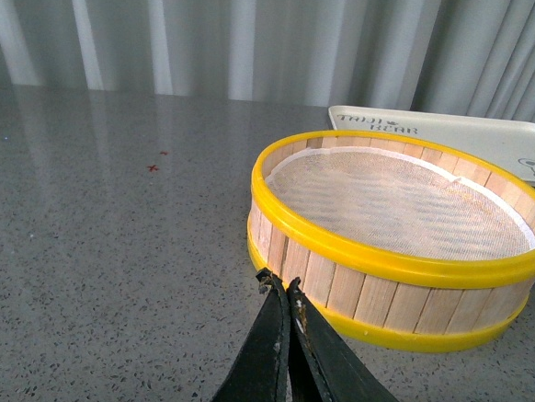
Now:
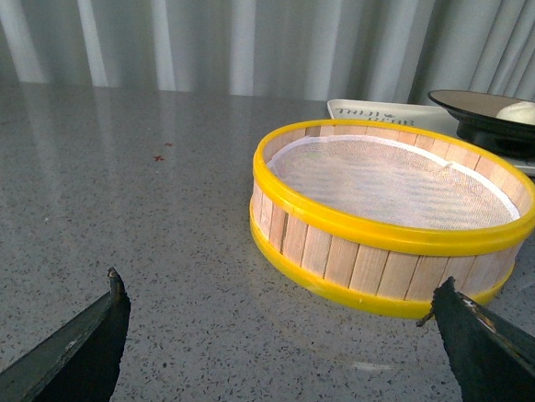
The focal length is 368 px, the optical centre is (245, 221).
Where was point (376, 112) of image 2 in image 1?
[379, 119]
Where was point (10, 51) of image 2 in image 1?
[3, 53]
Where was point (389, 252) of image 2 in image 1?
[398, 284]
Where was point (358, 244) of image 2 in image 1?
[365, 274]
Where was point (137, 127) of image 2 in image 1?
[132, 133]
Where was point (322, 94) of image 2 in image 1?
[323, 99]
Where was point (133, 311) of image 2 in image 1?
[120, 343]
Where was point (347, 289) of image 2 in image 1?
[352, 320]
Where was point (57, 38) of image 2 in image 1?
[51, 39]
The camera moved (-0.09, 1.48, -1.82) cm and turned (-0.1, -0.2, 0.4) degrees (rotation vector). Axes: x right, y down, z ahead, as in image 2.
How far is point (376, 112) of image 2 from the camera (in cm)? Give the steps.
Same point in image 1: (379, 119)
Lens distortion: small
With the camera's turn undone = (379, 119) rotated by (0.1, 0.2, -0.4) degrees = (380, 117)
Disparity in y = 117 - 112 = 5 px, too small to triangulate
Depth by eye: about 68.2 cm
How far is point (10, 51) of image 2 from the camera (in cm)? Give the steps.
Same point in image 1: (3, 53)
Lens distortion: small
With the camera's turn undone = (3, 53) rotated by (0.1, 0.2, -0.4) degrees = (3, 54)
Disparity in x = 3 - 10 = -7 px, too small to triangulate
Depth by eye: about 73.8 cm
